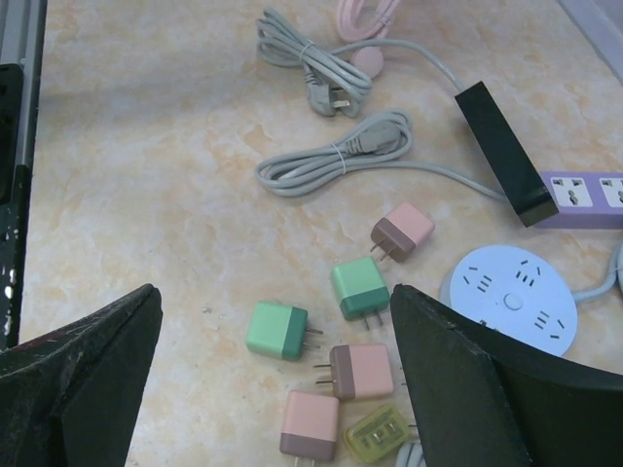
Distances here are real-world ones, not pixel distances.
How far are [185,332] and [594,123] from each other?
0.511m

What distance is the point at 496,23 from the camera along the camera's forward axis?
22.88 inches

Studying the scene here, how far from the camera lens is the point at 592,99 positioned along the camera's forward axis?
0.523 meters

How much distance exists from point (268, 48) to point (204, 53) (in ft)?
0.273

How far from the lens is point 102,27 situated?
0.540 m

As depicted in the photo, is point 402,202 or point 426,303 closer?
point 426,303

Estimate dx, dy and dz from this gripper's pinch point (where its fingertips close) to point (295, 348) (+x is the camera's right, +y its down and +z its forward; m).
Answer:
(-0.002, 0.071, 0.189)

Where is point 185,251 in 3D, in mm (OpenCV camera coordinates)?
(-121, 17, 399)

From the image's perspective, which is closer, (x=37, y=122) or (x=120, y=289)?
(x=120, y=289)

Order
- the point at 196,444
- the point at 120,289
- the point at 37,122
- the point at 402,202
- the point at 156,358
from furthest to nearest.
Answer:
the point at 37,122, the point at 402,202, the point at 120,289, the point at 156,358, the point at 196,444

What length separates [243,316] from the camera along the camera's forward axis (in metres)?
0.374

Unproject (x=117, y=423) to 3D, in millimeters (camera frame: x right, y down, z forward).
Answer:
(-51, 50, 107)

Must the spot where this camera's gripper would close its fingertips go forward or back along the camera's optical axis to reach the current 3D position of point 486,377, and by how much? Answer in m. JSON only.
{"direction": "back", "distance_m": 0.066}

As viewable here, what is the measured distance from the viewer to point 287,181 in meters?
0.405

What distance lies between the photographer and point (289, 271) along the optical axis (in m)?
0.396

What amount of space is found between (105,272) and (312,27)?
0.404 metres

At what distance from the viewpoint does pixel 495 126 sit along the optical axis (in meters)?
0.420

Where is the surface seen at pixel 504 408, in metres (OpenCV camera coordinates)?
(0.035, 0.031, 0.077)

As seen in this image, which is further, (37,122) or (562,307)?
(37,122)

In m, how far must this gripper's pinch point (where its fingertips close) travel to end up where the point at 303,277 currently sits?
0.247

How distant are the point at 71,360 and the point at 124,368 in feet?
0.094

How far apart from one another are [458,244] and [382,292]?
10.9 centimetres

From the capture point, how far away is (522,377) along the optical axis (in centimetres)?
7.2

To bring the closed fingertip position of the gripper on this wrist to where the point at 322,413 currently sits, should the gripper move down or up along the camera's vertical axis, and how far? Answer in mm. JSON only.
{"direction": "down", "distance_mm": 115}

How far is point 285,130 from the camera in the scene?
18.65 inches

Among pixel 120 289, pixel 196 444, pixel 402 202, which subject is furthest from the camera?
pixel 402 202

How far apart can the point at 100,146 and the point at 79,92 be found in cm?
9.1
